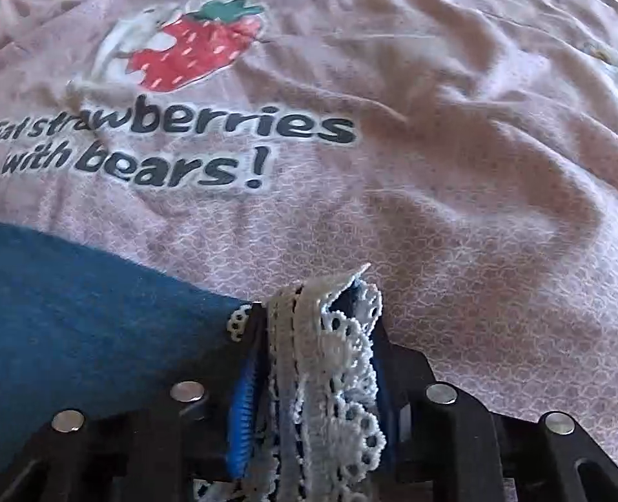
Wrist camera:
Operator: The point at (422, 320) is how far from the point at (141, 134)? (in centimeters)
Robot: 16
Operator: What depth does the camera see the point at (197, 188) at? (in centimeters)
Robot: 16
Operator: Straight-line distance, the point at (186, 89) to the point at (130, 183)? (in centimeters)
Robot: 7
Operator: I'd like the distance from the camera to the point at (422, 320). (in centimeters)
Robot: 11
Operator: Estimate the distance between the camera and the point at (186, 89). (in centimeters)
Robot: 19
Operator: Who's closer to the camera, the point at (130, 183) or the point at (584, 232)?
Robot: point at (584, 232)
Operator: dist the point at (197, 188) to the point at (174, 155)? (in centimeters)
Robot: 3
